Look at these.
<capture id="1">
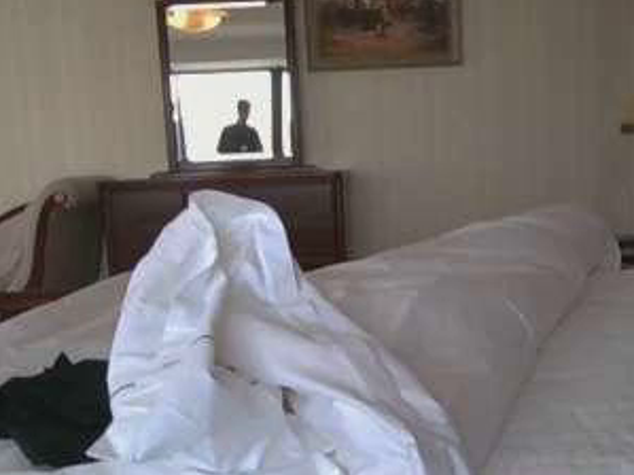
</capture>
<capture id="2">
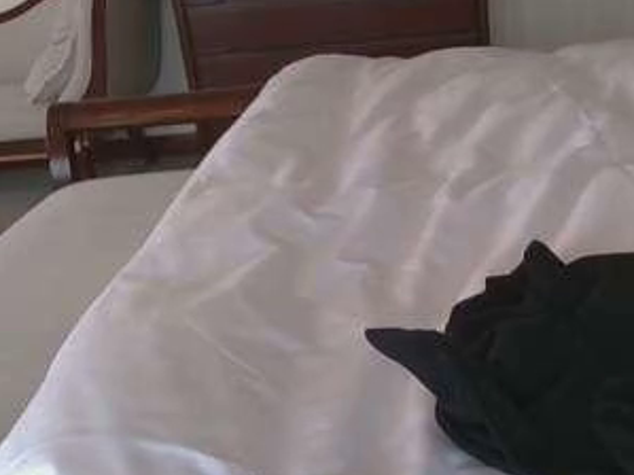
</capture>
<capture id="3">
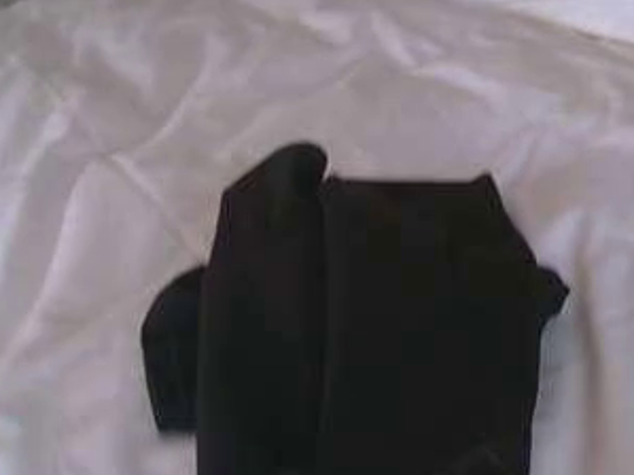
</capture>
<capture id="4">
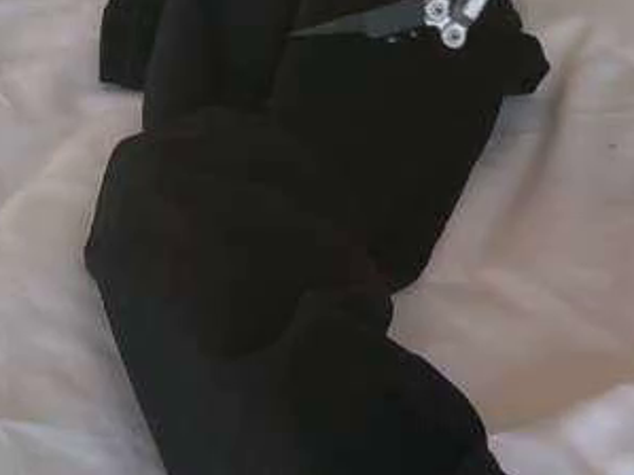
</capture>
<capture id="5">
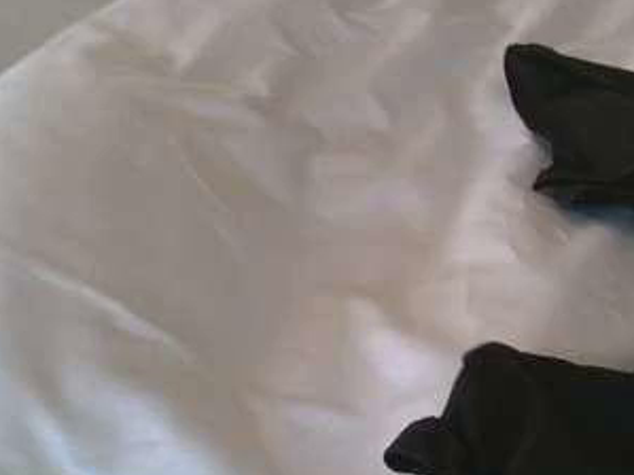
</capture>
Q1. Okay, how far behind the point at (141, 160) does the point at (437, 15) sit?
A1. 0.33 m

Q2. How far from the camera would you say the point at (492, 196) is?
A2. 0.47 m

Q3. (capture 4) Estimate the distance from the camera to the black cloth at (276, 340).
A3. 0.27 m

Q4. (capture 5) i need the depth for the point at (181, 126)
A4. 0.41 m

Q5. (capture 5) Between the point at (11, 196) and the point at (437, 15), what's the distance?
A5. 0.47 m

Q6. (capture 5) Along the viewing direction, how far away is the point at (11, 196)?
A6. 0.32 m

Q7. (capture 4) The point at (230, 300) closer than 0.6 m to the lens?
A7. yes

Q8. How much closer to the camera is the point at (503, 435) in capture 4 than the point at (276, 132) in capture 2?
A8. 0.84 m

